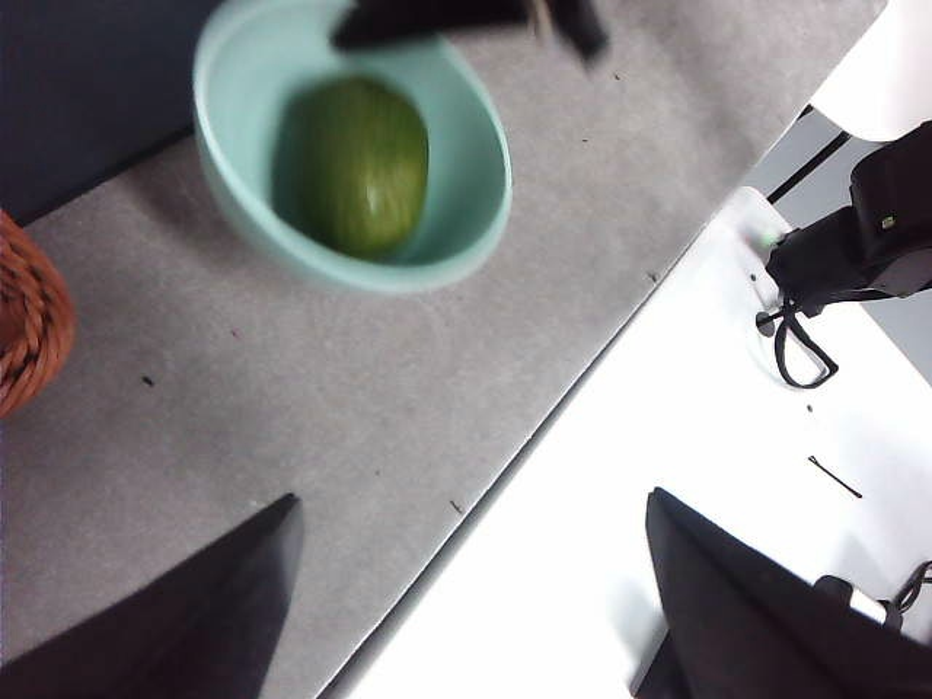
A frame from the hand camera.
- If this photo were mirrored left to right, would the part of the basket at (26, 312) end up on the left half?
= no
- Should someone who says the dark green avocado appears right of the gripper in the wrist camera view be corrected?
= yes
